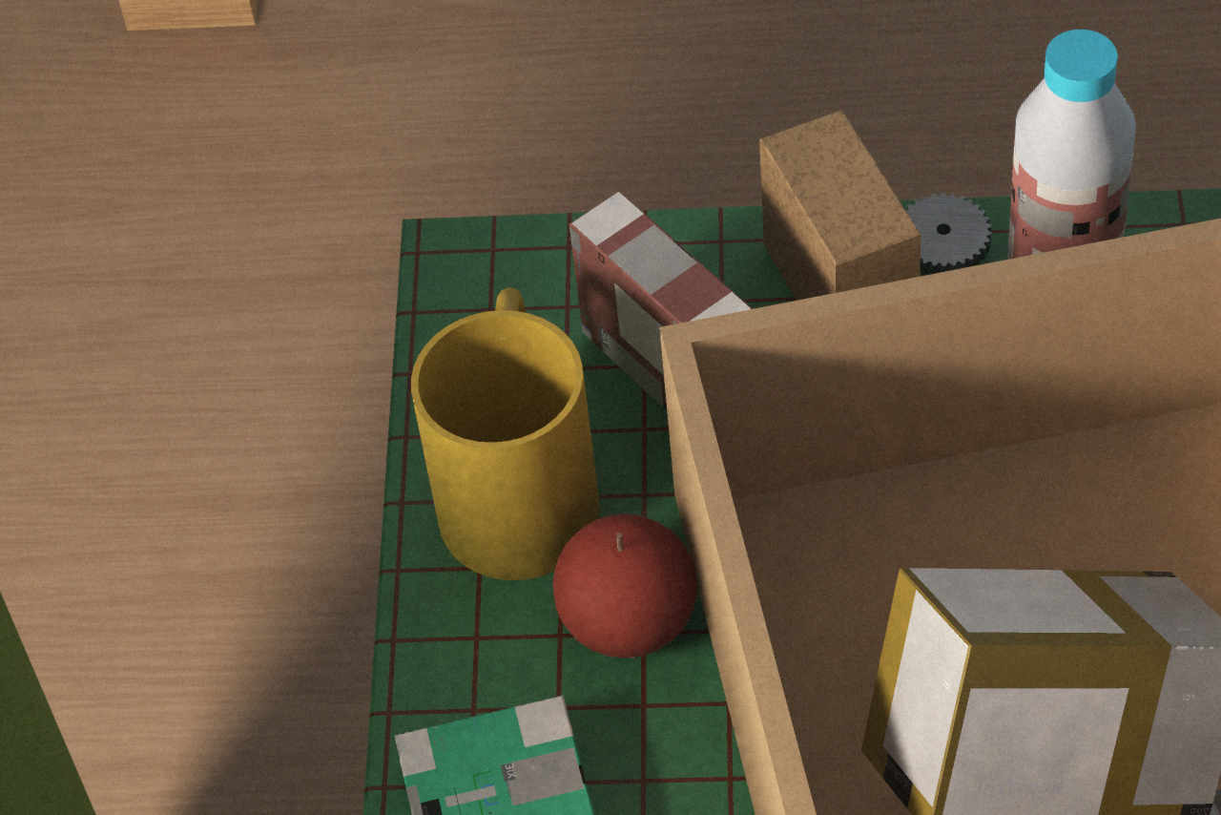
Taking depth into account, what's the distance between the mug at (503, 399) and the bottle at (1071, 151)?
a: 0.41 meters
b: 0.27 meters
b

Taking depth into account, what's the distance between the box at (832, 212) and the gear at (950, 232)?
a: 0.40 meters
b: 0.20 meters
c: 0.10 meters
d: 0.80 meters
c

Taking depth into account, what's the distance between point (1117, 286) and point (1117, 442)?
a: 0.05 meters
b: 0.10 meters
b

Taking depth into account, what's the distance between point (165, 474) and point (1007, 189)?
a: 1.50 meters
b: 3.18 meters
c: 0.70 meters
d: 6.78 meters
c

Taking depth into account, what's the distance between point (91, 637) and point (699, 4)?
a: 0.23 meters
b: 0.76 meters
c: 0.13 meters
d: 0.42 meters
b

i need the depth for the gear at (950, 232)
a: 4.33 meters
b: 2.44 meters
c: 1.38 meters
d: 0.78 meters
c

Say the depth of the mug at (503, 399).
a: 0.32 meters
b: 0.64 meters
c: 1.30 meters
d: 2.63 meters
c

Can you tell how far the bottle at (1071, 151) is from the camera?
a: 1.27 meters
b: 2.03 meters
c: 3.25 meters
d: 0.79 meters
a

